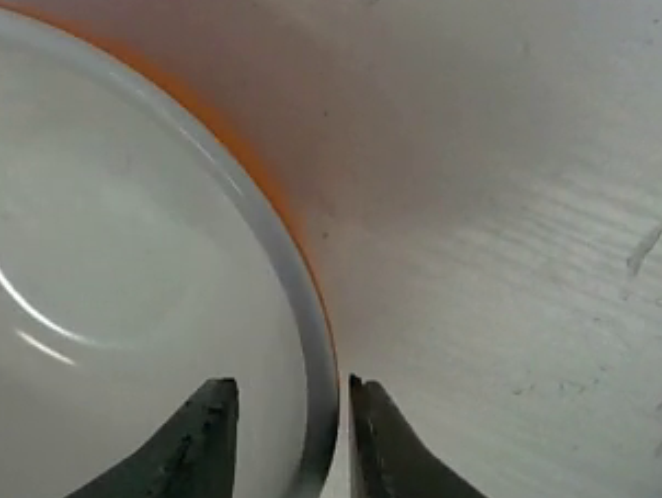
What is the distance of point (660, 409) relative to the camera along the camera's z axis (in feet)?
0.596

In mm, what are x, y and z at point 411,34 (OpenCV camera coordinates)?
(14, -38, 155)

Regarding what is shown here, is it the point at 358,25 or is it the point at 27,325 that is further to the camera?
the point at 27,325

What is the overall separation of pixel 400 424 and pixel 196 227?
69mm

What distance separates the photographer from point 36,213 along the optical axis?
0.172m

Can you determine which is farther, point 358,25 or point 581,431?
point 581,431

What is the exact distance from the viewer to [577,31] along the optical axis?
0.149 metres

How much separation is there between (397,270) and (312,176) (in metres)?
0.027

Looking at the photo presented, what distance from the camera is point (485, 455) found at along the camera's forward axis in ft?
0.644

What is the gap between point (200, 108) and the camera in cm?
16.2

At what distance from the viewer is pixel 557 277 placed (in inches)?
6.76

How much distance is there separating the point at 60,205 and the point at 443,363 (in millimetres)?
87

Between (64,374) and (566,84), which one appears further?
(64,374)

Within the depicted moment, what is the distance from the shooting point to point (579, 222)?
0.165m

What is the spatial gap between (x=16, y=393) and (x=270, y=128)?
3.09 inches

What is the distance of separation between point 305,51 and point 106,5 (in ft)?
0.128

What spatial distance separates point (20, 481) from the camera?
176 millimetres

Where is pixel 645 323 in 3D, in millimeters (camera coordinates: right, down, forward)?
(64, 15, 173)

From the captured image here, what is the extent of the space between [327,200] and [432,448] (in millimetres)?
67

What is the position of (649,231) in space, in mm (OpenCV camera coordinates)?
(61, -3, 163)

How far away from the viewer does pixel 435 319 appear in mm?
182
